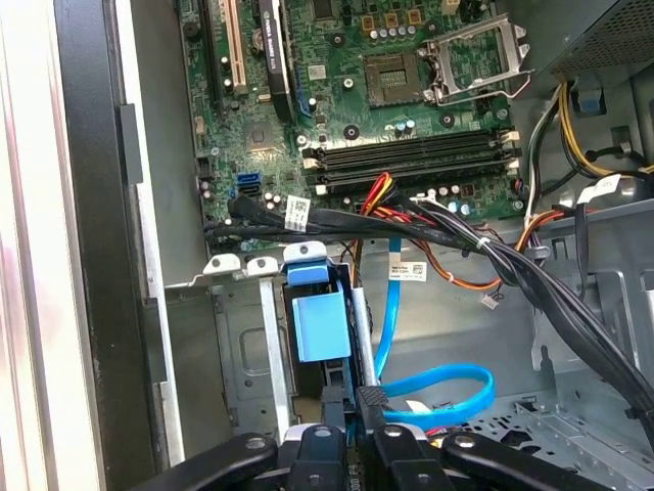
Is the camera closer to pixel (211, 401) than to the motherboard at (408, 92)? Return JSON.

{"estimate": true}

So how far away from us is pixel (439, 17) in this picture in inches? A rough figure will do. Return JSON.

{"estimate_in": 12}

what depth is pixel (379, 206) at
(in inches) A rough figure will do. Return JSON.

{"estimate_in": 10}

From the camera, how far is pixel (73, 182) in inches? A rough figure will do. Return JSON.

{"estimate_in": 6}

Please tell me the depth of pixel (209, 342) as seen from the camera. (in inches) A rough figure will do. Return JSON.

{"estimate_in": 11}

